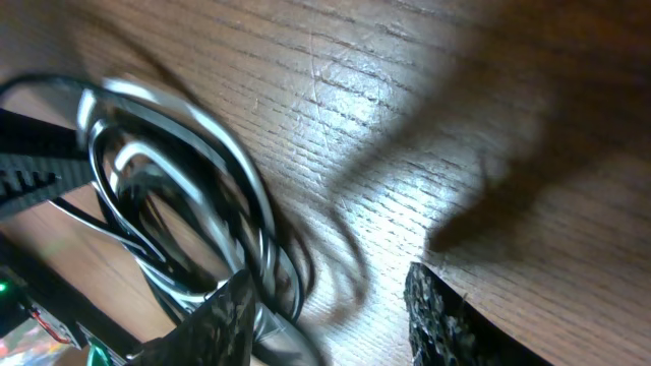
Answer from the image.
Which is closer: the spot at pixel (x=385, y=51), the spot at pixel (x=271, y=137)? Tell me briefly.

That would be the spot at pixel (x=385, y=51).

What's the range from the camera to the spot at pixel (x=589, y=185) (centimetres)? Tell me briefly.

Roughly 6.9 cm.

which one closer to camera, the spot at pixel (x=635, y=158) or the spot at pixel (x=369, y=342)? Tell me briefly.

the spot at pixel (x=635, y=158)

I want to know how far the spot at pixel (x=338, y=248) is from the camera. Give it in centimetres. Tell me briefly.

Estimated at 11.7 cm.

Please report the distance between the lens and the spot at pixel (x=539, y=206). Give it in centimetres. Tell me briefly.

Maybe 7.6 cm.

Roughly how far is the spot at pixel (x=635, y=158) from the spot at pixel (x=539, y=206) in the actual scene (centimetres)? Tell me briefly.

Straight line: 1.9 cm.

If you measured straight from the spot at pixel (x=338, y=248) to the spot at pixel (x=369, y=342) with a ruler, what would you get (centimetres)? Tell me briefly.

Estimated: 5.0 cm.

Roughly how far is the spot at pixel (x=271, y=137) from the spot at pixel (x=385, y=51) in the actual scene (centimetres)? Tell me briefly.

My estimate is 4.6 cm.

